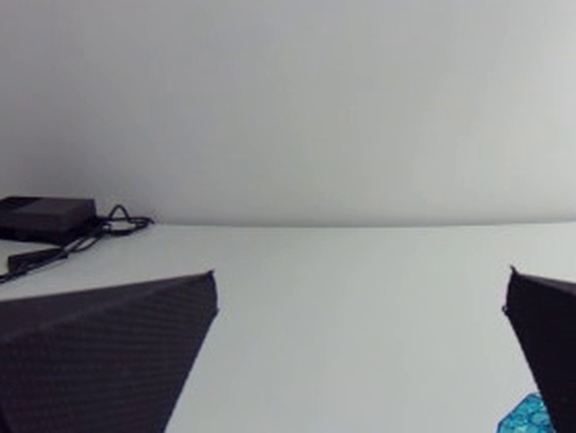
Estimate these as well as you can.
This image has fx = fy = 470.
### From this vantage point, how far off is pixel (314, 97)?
75.5 cm

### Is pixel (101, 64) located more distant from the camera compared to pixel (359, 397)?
yes

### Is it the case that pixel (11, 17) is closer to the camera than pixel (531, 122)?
no

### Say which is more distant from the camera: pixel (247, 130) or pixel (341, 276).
pixel (247, 130)

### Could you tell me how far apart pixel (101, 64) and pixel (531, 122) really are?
79.0 cm

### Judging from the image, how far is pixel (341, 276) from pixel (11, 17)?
85.5 cm

